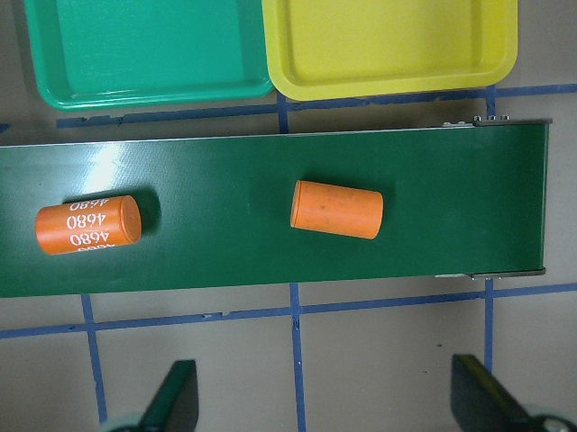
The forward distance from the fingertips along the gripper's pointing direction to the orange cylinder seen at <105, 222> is 228 mm.
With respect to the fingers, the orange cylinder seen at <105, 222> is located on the left.
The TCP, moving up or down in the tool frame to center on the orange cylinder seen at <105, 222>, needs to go 27 mm up.
